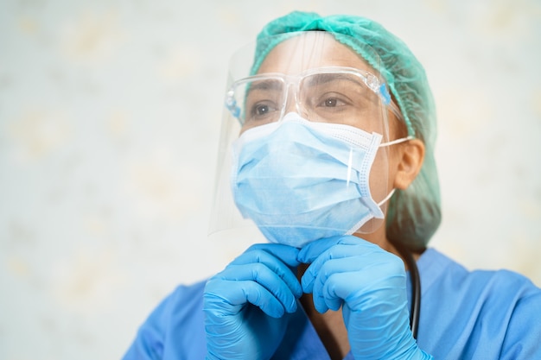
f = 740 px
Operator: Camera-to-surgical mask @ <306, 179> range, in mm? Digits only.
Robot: 611
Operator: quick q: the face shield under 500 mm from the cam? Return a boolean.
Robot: false
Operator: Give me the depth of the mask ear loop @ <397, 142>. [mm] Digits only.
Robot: 683
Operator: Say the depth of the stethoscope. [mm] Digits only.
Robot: 677
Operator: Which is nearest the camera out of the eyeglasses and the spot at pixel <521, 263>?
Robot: eyeglasses
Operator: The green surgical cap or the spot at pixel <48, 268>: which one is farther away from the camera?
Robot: spot at pixel <48, 268>
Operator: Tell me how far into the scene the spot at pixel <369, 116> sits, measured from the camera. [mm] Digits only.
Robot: 659
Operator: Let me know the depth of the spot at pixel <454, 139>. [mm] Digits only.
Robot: 905
